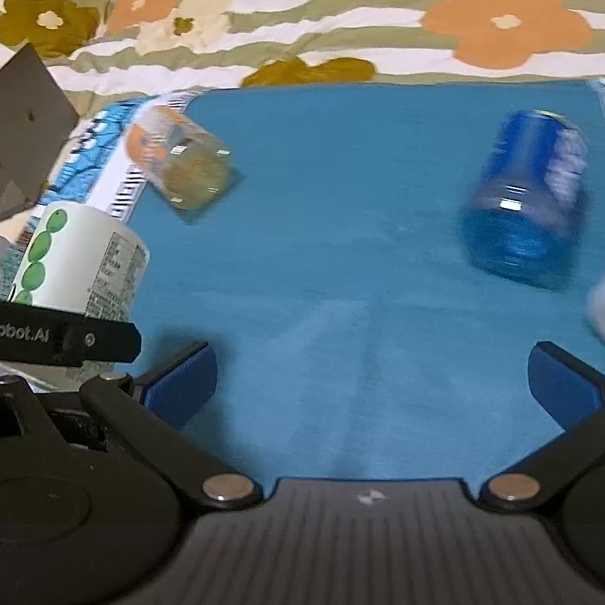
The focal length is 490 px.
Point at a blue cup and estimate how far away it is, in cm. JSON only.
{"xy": [531, 208], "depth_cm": 25.0}
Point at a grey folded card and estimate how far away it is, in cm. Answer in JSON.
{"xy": [15, 130], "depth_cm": 66.6}
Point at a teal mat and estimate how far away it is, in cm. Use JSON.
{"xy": [362, 286], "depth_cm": 30.7}
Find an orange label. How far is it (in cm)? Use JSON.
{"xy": [183, 162], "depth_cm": 33.5}
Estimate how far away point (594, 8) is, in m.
0.761
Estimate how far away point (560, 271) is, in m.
0.289
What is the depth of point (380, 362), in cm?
27.6
